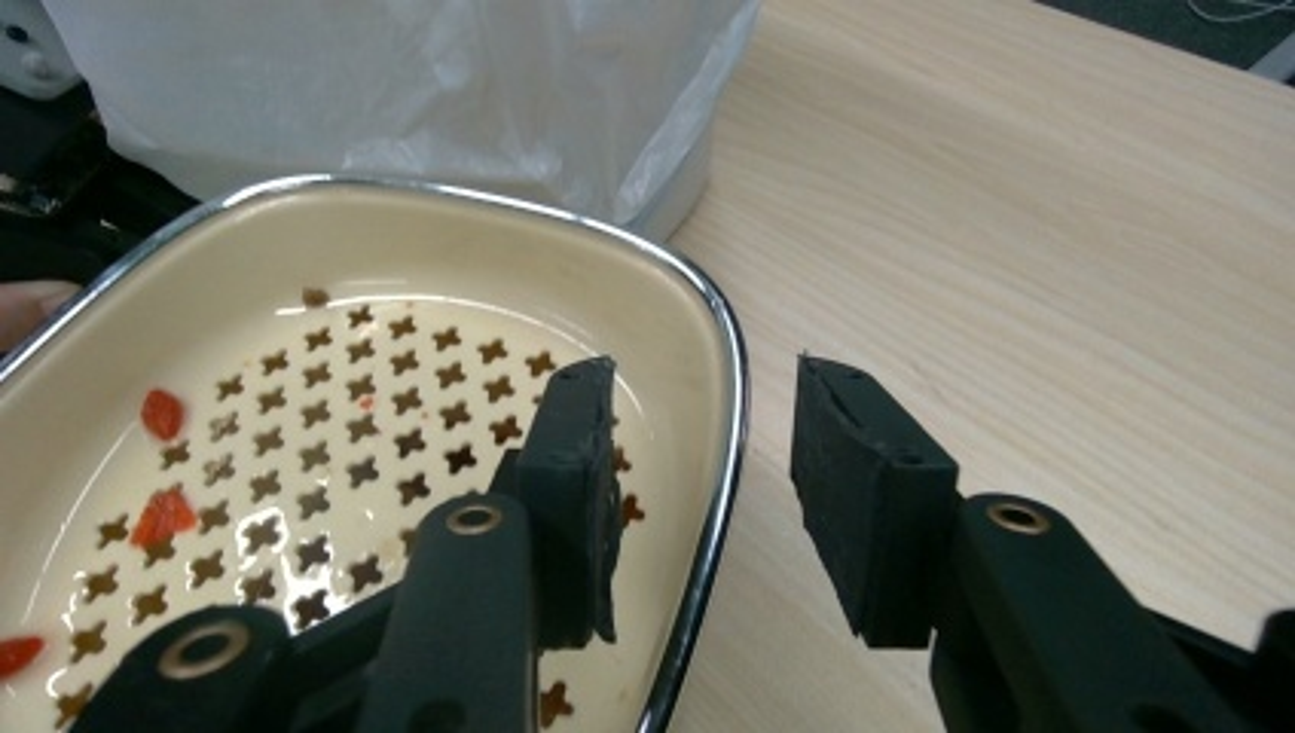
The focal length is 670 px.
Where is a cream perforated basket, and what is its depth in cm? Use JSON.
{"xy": [322, 346], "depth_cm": 16.7}
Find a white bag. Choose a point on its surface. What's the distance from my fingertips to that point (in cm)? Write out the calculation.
Where the fingertips would meet: pixel (698, 417), depth ≈ 11.2 cm
White bag: pixel (536, 99), depth ≈ 17.9 cm
Ahead = object depth - fingertip depth = 17.9 - 11.2 = 6.7 cm
Right of the fingertips ≈ -3.8 cm
Down from the fingertips ≈ -8.1 cm
Total distance = sqrt(ahead^2 + right^2 + down^2) = sqrt(6.7^2 + (-3.8)^2 + (-8.1)^2) = 11.2 cm
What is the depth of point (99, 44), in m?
0.145
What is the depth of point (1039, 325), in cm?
28.1
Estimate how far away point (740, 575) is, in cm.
22.7
